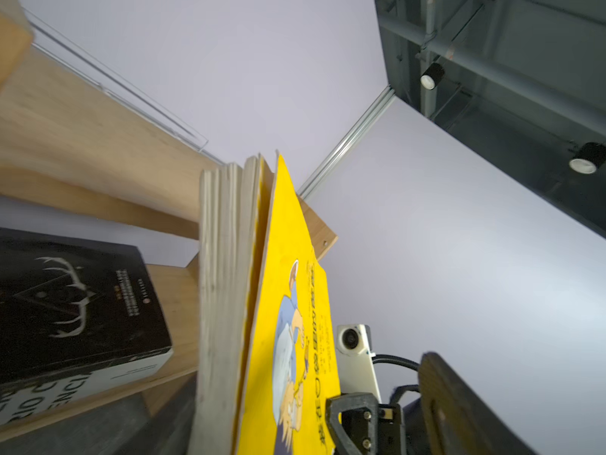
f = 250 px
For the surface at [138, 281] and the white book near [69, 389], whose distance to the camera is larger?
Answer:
surface at [138, 281]
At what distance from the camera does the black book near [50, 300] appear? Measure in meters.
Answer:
0.252
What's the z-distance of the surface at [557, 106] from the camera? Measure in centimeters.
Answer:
166.5
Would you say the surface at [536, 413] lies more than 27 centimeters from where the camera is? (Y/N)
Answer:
Y
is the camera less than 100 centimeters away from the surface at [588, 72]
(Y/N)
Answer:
N
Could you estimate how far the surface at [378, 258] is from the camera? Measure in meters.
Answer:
0.820
